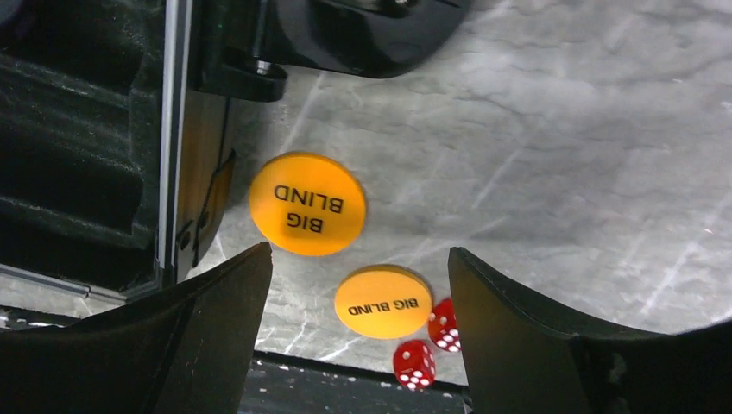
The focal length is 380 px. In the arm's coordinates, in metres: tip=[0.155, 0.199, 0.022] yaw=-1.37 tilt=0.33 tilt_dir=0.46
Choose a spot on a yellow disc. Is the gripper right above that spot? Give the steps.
Yellow disc: at (306, 193)
Spot straight below the gripper: (362, 231)
Gap right in the image ≈ -0.023 m
Gap up in the image ≈ 0.018 m
Image right, in the arm's axes = (cos(yaw), sin(yaw)) = (cos(-1.37), sin(-1.37)) = (0.199, -0.980)
Image up, in the arm's axes = (-sin(yaw), cos(yaw)) = (0.980, 0.199)
Move = gap right × image right + gap up × image up = -0.023 × (0.199, -0.980) + 0.018 × (0.980, 0.199) = (0.013, 0.026) m
New position = tip + move = (0.155, 0.199) + (0.013, 0.026) = (0.168, 0.225) m
Distance to move = √(0.013² + 0.026²) = 0.029 m
Lined up (within 0.02 m)? 0.029 ≥ 0.02, so no
